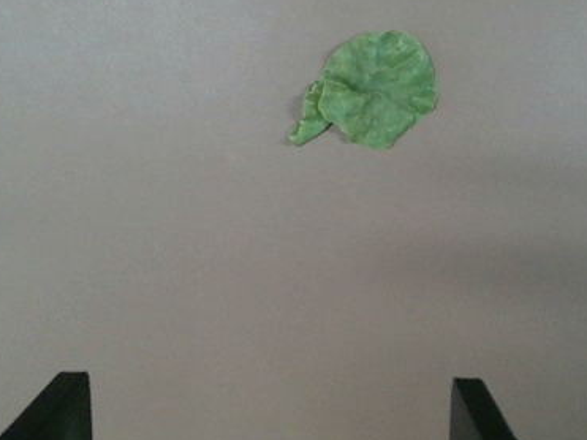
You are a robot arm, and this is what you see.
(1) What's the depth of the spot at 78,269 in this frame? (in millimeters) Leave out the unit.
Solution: 638
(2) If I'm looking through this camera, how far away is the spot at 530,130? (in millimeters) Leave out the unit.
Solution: 580
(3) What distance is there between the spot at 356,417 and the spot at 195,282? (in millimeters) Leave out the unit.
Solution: 219
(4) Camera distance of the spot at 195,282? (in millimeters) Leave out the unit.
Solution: 632
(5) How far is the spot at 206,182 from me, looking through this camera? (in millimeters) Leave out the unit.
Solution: 610
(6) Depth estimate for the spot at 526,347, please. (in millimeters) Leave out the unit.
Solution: 625
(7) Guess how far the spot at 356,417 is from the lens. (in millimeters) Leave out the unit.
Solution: 653
